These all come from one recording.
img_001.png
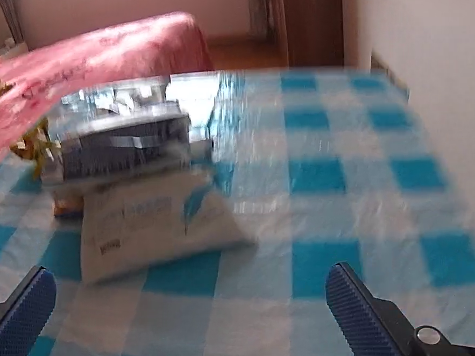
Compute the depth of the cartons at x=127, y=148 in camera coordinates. 296mm
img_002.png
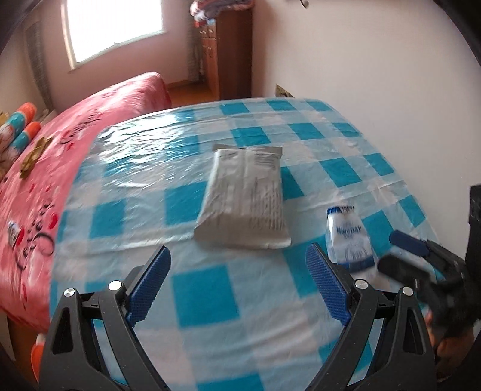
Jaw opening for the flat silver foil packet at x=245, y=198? 85mm
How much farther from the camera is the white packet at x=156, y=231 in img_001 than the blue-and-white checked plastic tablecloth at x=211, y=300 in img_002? 121mm
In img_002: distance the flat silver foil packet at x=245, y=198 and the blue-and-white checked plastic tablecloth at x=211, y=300 107mm
